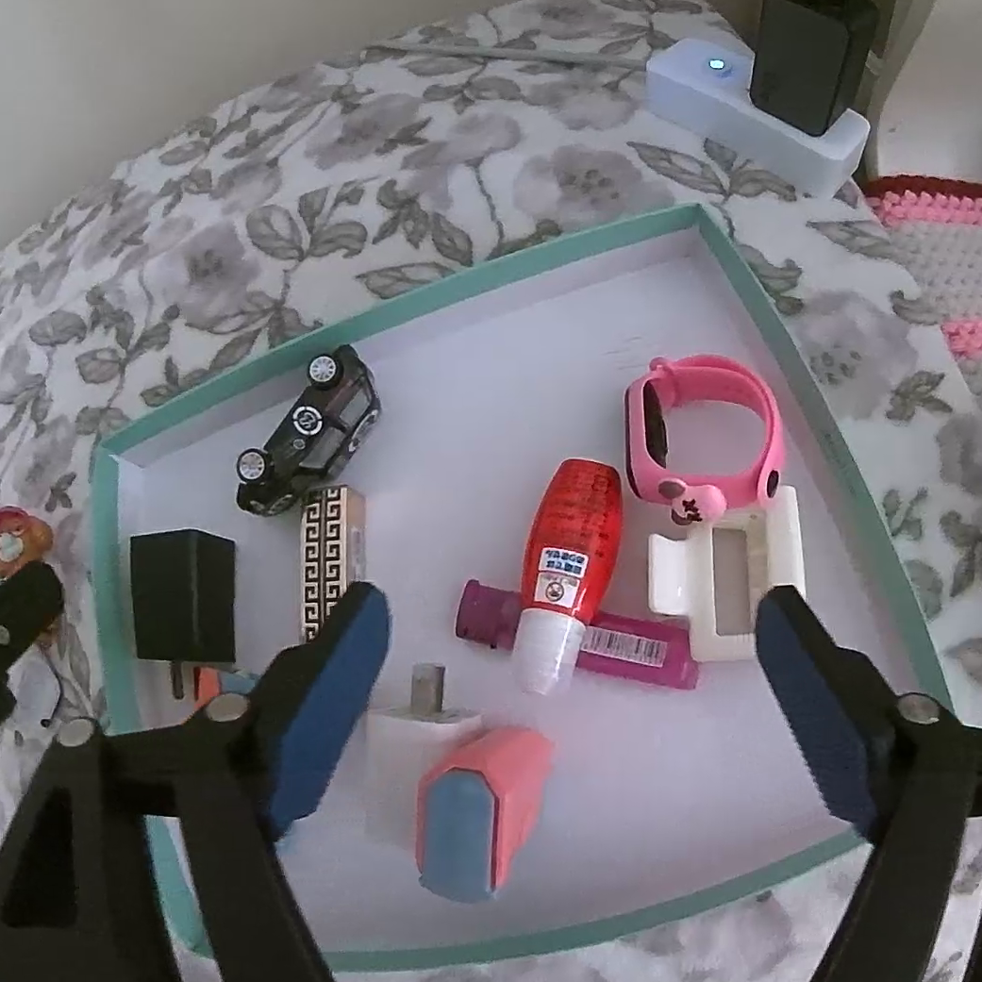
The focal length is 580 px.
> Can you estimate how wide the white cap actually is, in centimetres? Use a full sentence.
The true width of the white cap is 1.8 cm.
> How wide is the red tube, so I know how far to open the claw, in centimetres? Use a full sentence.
Width-wise, the red tube comes in at 2.6 cm.
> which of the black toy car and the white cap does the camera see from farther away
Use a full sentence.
Of the black toy car and the white cap, the one sitting further away is the black toy car.
